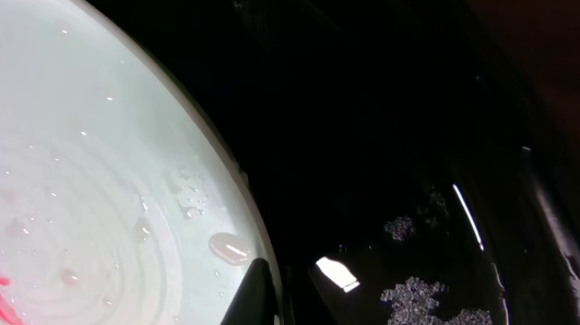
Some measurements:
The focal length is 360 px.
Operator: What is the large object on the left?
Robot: It is a white plate with water drops on it.
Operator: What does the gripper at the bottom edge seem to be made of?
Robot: It seems to be made of black plastic or rubber.
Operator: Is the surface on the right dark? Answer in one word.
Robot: Yes
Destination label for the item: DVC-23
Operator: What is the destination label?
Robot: DVC-23
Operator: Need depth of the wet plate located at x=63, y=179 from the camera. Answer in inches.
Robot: 4.0 inches
